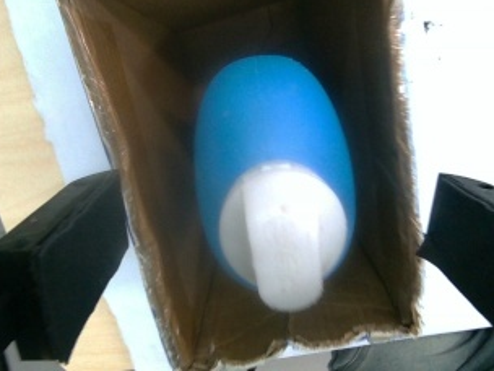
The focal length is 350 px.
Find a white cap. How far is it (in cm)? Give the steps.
Location: (281, 222)
Edge pixels: (255, 282), (312, 172)
Apparent size = sqrt((312 - 255)^2 + (282 - 172)^2) = 124 px
True size ≈ 3.0 cm
Depth = focal length * true size / apparent size = 350 * 3.0 / 124 = 8.5 cm
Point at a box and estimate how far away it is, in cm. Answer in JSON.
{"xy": [158, 31], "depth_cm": 20.1}
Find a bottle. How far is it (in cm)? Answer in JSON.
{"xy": [275, 181], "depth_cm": 8.7}
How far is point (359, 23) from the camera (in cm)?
12.7
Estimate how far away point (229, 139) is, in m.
0.11
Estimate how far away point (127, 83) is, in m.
0.14
